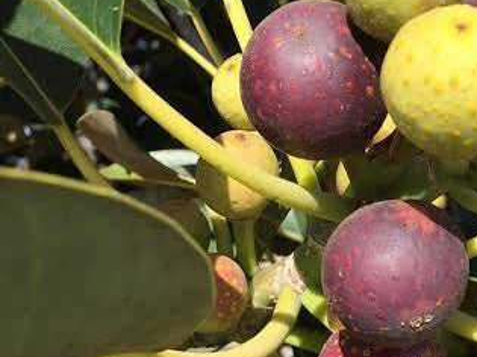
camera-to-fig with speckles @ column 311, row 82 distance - 23.5 cm
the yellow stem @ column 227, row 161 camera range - 23.8 cm
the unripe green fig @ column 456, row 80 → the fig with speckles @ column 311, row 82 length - 2.9 cm
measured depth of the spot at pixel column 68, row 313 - 20.0 cm
